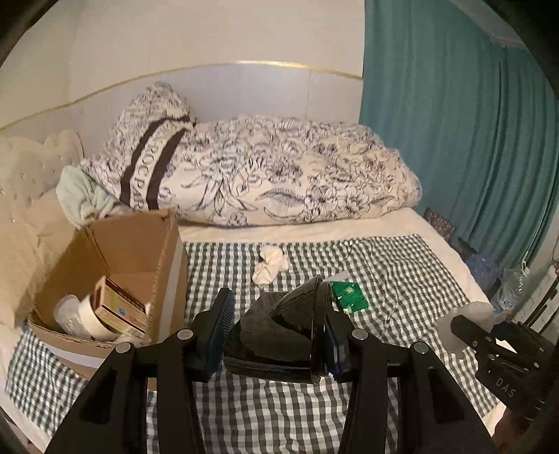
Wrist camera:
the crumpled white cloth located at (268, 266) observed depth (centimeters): 43.1
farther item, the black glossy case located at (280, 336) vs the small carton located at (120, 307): small carton
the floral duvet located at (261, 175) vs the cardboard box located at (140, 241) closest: cardboard box
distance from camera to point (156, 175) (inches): 19.5
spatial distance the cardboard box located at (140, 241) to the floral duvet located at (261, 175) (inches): 13.8
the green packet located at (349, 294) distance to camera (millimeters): 387
